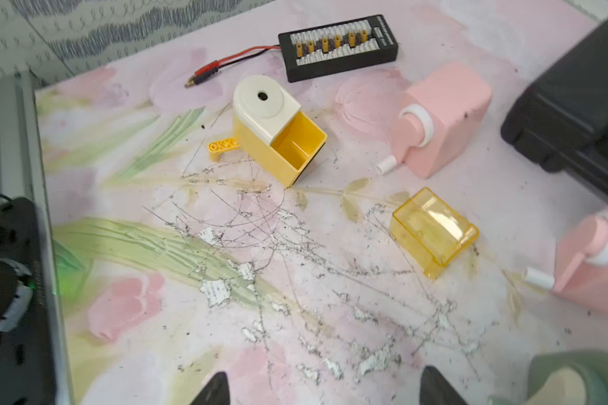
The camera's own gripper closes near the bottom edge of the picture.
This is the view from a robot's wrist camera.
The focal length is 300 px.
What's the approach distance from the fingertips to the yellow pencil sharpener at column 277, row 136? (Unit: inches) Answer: 7.8
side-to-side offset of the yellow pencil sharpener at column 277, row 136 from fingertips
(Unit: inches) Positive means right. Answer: -1.6
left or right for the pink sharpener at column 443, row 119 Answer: right
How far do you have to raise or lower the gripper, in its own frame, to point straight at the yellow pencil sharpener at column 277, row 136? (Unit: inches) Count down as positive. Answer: -1.2
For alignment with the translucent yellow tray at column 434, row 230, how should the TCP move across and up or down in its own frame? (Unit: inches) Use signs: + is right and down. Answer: (+3.6, +1.3)
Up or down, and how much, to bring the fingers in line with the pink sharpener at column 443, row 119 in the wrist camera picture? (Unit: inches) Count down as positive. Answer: -1.8
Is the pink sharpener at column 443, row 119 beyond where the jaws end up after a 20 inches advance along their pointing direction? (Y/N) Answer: N.
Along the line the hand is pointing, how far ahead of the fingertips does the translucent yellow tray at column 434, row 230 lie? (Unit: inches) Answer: 6.1
